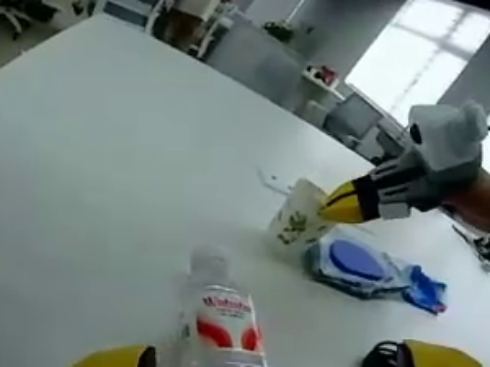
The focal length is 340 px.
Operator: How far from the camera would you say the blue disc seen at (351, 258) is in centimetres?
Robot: 49.8 centimetres
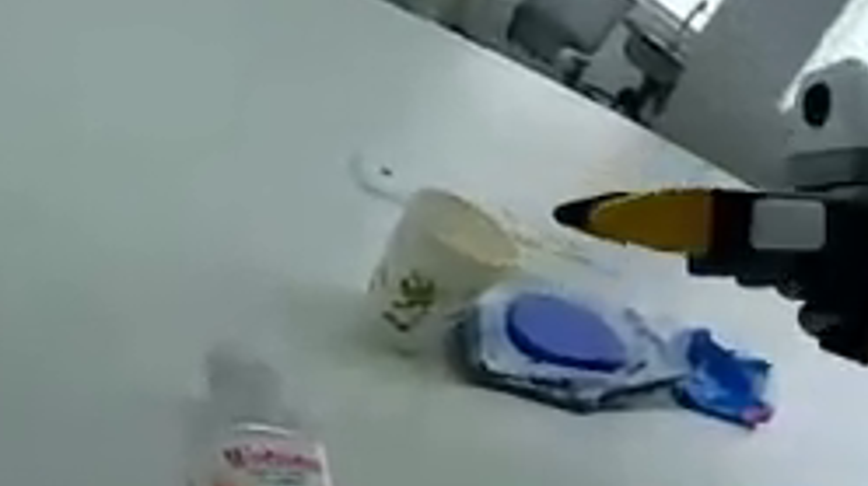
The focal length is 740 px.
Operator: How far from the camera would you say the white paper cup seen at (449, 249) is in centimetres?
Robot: 39.8 centimetres
